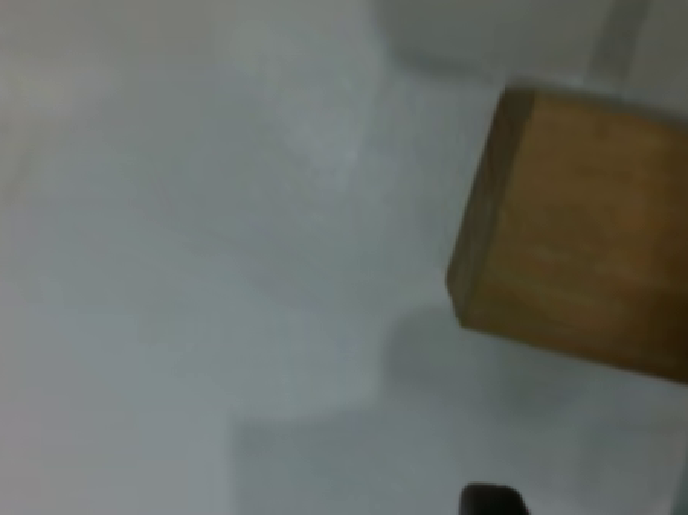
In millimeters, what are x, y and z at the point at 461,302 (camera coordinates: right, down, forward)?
(15, 6, 121)

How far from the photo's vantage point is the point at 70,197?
14.6 centimetres

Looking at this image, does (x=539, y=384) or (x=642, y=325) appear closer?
(x=642, y=325)

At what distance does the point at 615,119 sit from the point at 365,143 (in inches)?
1.69

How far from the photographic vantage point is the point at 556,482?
0.496 ft

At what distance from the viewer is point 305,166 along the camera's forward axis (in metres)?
0.14

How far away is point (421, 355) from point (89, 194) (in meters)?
0.06

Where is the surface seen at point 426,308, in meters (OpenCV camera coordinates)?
(0.013, 0.008, 0.147)

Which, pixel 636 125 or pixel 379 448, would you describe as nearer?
pixel 636 125

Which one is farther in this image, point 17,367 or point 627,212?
point 17,367

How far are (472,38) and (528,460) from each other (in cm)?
6.7

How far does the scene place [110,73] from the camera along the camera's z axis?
0.14 m

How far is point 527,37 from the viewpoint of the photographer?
0.14 metres

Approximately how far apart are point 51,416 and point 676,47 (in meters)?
0.11

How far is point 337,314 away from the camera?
148 mm

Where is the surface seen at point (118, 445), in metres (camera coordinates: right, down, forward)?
(-0.037, 0.031, 0.152)

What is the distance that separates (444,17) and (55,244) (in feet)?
0.23

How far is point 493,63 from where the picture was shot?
0.14 meters

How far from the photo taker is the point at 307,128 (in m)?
0.14

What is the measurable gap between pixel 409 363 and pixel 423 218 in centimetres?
2.4

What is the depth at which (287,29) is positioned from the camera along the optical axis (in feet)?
0.46
